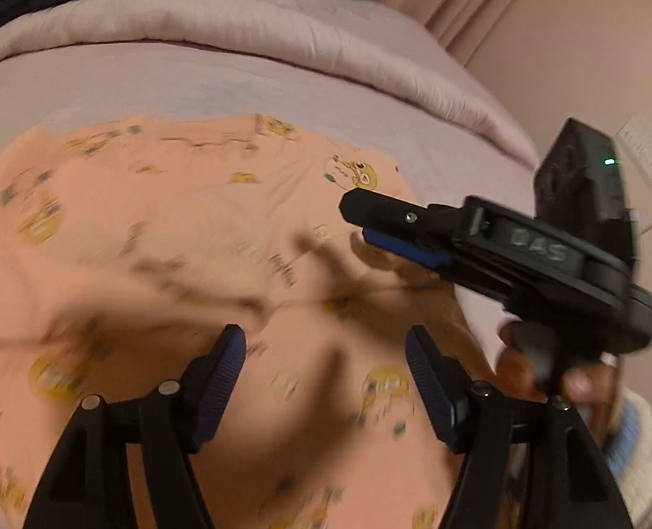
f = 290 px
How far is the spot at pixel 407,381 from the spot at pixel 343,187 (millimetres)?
The estimated distance from the spot at pixel 343,187 to the spot at pixel 407,381 is 130 mm.

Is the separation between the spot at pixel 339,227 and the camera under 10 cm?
no

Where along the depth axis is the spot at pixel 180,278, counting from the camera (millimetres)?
The camera sees the spot at pixel 180,278 at a depth of 118 mm.

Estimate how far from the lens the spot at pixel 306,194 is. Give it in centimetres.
In this image, the depth of the spot at pixel 306,194 is roughly 17.6 cm.

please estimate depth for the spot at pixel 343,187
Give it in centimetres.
Seen from the camera, the spot at pixel 343,187 lies at a depth of 19.5 cm.

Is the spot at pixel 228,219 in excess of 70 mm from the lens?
yes

